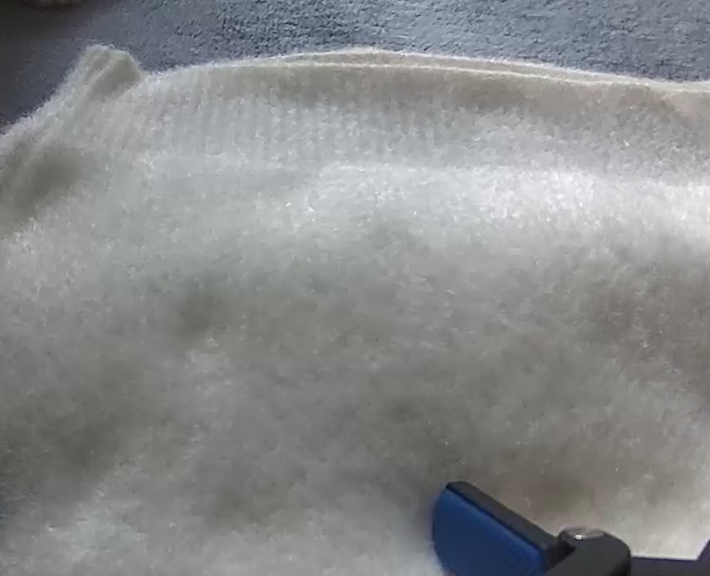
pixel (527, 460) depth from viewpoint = 6.2 inches.
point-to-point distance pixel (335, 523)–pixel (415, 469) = 0.9 inches.
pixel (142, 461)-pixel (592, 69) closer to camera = Pixel (142, 461).
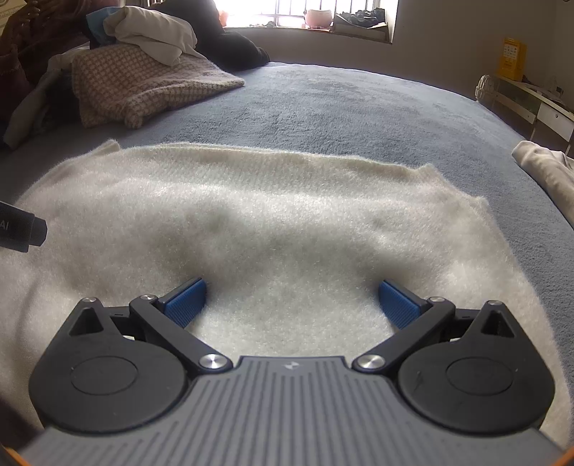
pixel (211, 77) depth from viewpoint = 19.9 inches.
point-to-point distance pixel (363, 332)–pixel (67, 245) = 7.7 inches.
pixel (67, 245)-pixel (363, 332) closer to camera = Pixel (363, 332).
